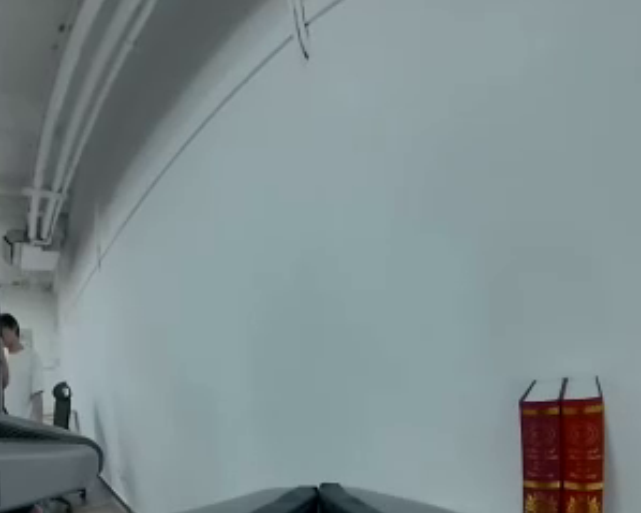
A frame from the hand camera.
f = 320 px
Prompt: Are the camera and pixel (157, 121) separated by more than 100cm? (yes/no)
Response: Yes.

Prompt: Which of pixel (586, 267) and pixel (322, 265) is at the greater distance from the camera?
Response: Pixel (322, 265).

Prompt: How far would I have to move to get from pixel (67, 168) to pixel (170, 140) in a straight line?
Response: 121cm.

Prompt: which is nearer, pixel (155, 436) or pixel (67, 168)
Response: Pixel (155, 436).

Prompt: Please report the distance between the lens and pixel (586, 357).
Response: 41cm.

Prompt: Depth to pixel (170, 140), please.
Response: 159cm.

